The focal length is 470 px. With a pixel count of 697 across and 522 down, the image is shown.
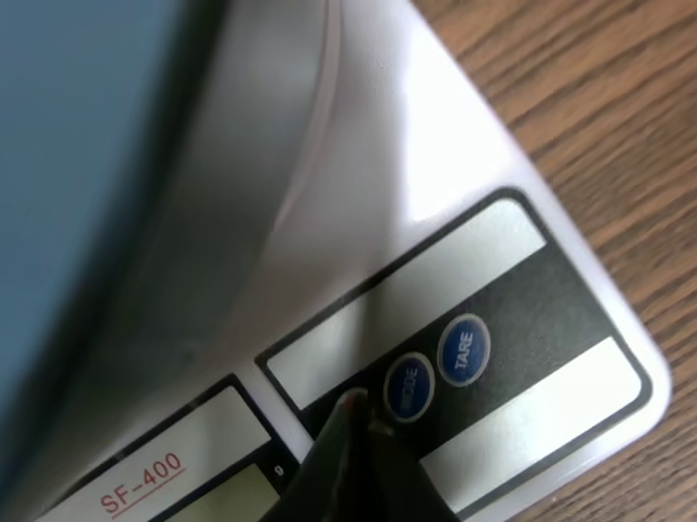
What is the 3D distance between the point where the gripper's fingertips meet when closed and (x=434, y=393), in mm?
18

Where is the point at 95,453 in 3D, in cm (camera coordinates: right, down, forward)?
(-5.9, 4.5, 11.1)

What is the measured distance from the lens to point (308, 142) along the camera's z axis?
0.106 m

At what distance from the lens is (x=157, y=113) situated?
0.363ft

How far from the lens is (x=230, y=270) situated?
10.8cm

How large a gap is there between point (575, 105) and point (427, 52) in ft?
0.142

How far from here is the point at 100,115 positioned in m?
0.113

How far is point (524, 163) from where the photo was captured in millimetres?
97

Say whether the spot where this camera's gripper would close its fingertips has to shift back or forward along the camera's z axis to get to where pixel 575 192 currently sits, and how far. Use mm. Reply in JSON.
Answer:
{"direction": "forward", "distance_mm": 19}

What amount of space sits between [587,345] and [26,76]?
0.142 metres

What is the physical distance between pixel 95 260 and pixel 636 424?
5.00 inches

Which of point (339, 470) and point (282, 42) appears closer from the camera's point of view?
point (339, 470)

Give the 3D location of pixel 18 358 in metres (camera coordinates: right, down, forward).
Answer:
(-0.078, 0.023, 0.114)

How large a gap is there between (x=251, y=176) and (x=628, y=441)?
101mm

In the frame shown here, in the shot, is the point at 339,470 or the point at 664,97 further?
the point at 664,97

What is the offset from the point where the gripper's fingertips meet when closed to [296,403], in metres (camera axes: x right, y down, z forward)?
(-0.015, -0.002, 0.010)

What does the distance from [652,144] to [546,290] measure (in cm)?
5.0

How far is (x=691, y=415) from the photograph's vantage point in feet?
0.355

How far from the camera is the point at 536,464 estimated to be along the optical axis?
10.1 cm

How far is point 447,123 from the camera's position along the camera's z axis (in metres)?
0.099

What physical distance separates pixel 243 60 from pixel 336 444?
3.30 inches

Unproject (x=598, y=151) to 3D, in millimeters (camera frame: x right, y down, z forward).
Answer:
(62, -27, 114)

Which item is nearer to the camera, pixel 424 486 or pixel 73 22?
pixel 424 486

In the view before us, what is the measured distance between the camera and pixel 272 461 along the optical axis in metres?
0.107

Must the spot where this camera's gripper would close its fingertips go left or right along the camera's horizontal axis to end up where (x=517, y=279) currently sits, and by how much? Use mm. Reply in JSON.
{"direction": "right", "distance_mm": 32}
